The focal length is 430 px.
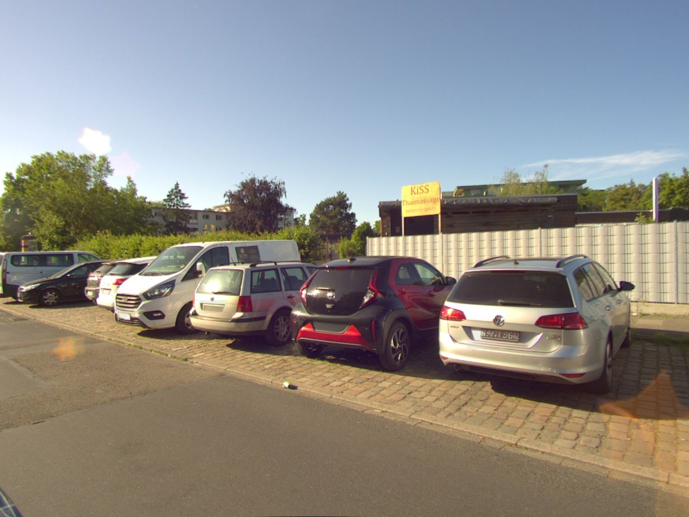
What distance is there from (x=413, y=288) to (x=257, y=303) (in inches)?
103

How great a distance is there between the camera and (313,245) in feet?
50.7

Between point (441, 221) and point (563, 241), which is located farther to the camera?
point (441, 221)

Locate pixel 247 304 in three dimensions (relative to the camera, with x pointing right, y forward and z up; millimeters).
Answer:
(-1623, 7069, -751)

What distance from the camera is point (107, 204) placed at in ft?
110

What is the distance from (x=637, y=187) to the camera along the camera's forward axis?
61.1 metres

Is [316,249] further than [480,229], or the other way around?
[316,249]

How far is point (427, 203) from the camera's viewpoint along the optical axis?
12.5 metres

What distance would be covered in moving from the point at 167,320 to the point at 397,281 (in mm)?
4972

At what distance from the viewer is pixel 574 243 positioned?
10361mm

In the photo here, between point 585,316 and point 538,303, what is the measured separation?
428 mm

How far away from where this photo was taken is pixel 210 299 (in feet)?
24.0

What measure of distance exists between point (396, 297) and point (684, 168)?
60.8 metres

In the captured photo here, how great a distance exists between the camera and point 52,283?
14500 mm

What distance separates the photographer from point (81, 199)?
32.6 m

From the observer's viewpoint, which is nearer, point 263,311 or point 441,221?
point 263,311

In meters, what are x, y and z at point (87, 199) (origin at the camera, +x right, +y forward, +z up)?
(-19.39, 31.03, 4.34)

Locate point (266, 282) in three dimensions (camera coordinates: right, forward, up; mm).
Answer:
(-1438, 7831, -425)

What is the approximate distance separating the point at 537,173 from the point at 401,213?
5846 cm

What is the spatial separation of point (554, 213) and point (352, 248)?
16.6 meters

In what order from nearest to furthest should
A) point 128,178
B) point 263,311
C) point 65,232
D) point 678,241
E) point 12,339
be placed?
point 263,311 < point 12,339 < point 678,241 < point 65,232 < point 128,178

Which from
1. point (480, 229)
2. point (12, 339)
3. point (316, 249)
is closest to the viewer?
point (12, 339)

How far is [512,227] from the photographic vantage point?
536 inches
